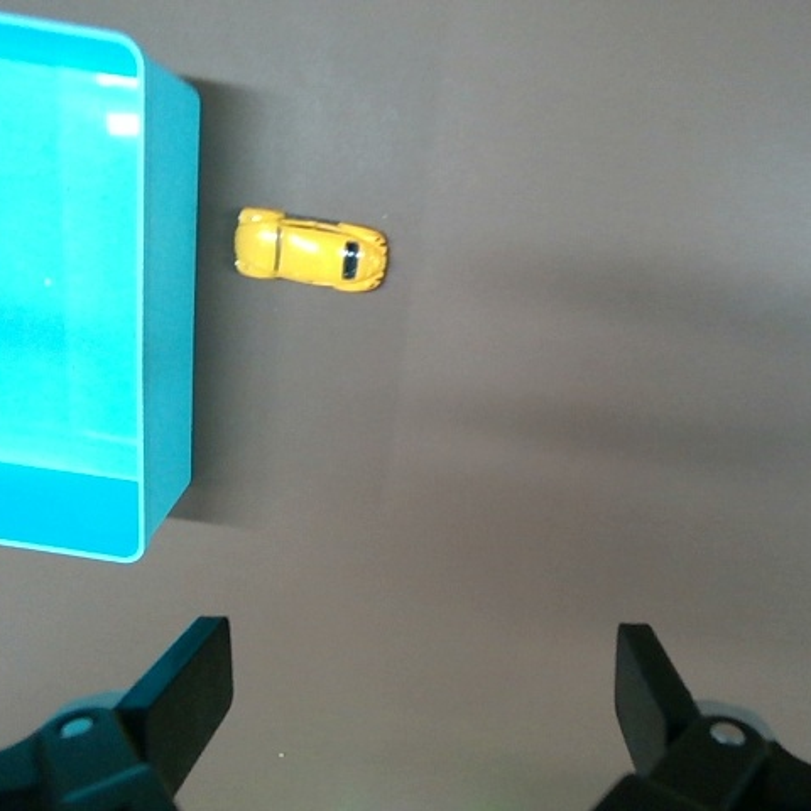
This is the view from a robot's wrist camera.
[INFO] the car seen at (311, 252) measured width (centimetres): 4.4
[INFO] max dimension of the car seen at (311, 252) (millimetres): 107
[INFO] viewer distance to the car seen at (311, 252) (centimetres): 44.6
